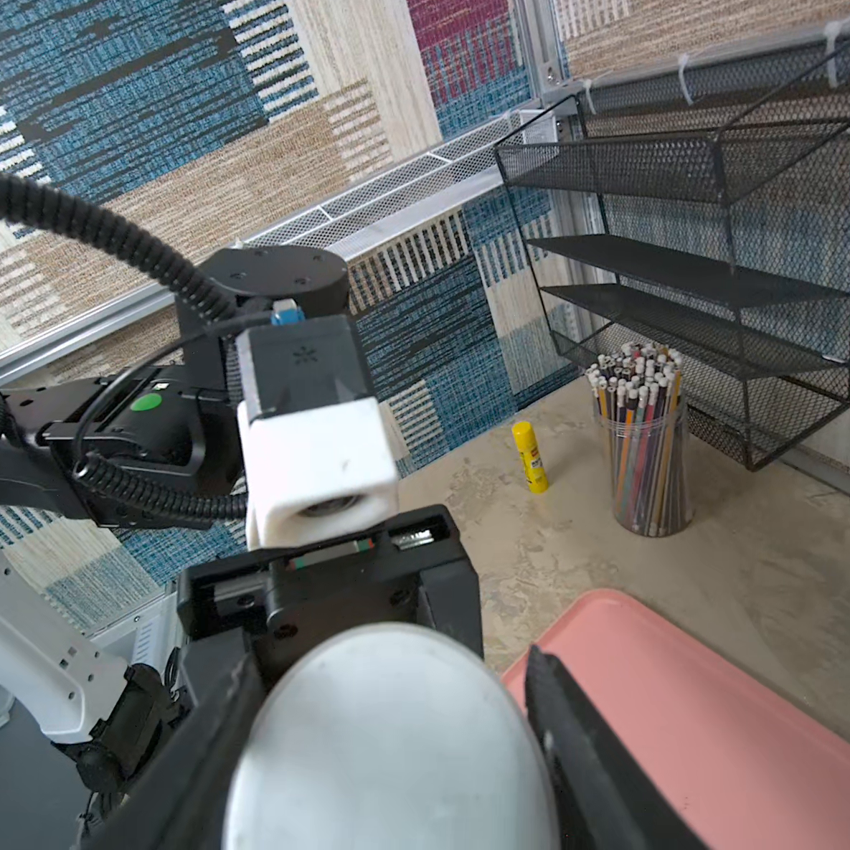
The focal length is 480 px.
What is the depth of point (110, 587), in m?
0.777
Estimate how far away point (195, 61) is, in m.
0.553
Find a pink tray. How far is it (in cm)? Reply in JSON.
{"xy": [762, 780], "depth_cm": 34.8}
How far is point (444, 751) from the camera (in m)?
0.076
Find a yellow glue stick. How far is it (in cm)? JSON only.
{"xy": [523, 432], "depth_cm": 60.6}
